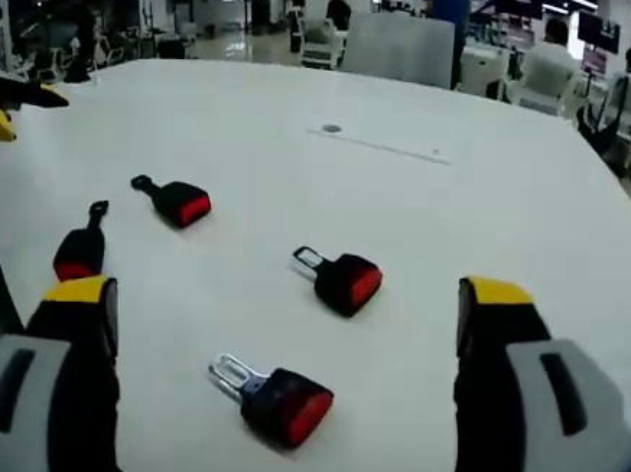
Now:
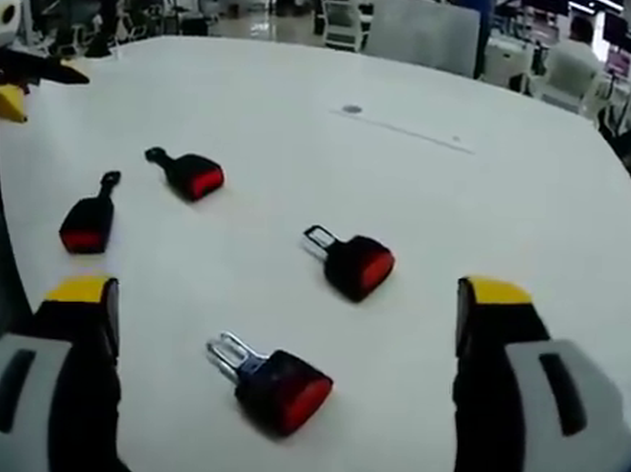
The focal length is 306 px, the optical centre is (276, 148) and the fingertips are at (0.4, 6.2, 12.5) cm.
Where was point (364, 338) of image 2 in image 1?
[357, 351]
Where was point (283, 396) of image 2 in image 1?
[286, 412]
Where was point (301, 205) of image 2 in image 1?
[286, 227]
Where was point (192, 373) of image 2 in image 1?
[196, 395]
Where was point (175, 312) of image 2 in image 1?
[173, 337]
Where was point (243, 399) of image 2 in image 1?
[248, 417]
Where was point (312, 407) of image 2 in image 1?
[314, 421]
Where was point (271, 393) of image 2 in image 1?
[274, 410]
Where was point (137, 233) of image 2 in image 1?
[129, 262]
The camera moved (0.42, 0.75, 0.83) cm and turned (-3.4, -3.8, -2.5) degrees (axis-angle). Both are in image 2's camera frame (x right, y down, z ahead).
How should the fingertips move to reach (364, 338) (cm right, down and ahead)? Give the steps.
Same point in image 1: (357, 351)
Lens distortion: too large to triangulate
Depth: about 19.5 cm
Right of the camera: about 6.8 cm
Down from the camera: about 14.6 cm
Offset = (right, down, depth) - fingertips = (6.8, 14.6, 19.5) - (0.4, 6.2, 12.5) = (6.4, 8.4, 7.0) cm
Between the fingers? no
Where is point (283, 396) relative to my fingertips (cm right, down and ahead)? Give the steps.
Same point in image 1: (286, 412)
Lens distortion: too large to triangulate
Depth: about 13.4 cm
Right of the camera: about 0.4 cm
Down from the camera: about 14.4 cm
Offset = (right, down, depth) - fingertips = (0.4, 14.4, 13.4) - (0.4, 6.2, 12.5) = (0.0, 8.2, 0.9) cm
Between the fingers? no
